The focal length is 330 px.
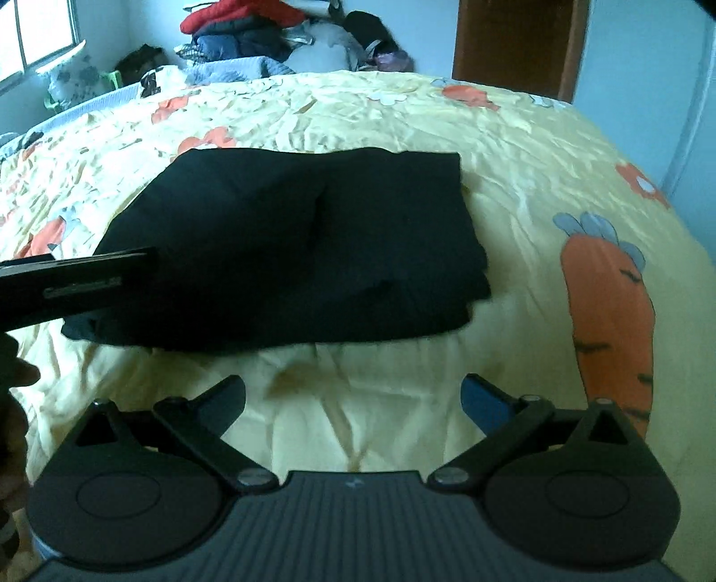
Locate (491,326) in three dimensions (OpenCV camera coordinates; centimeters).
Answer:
(7.9, 1.4, 18.2)

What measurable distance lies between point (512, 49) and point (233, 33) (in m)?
1.757

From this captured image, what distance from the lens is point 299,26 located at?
1.402 m

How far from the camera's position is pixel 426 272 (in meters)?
0.165

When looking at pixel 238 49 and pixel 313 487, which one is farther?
pixel 238 49

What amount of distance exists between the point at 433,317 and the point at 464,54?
236.1 cm

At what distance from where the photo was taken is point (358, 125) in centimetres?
36.8

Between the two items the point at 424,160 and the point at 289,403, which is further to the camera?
the point at 424,160

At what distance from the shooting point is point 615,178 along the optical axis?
0.298m

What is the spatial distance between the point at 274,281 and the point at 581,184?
0.332 m

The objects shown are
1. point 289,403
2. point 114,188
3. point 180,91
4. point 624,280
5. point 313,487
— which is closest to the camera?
point 313,487

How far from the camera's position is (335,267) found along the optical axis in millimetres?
179

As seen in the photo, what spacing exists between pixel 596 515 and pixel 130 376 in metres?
0.219

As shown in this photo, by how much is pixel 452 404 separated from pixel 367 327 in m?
0.059

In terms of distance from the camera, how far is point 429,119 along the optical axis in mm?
379

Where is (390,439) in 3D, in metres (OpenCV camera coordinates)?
(0.016, 0.064, 0.145)

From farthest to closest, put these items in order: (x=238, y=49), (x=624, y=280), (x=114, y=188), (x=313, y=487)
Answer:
1. (x=238, y=49)
2. (x=114, y=188)
3. (x=624, y=280)
4. (x=313, y=487)

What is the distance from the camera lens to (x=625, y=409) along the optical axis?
0.460 feet

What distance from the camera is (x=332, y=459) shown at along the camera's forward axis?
140 mm

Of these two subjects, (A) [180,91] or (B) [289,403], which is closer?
(B) [289,403]

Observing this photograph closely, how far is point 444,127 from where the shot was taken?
1.185ft

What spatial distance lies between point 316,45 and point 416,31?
775 mm

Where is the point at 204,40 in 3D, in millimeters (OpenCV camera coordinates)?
(-800, -1379, 1219)
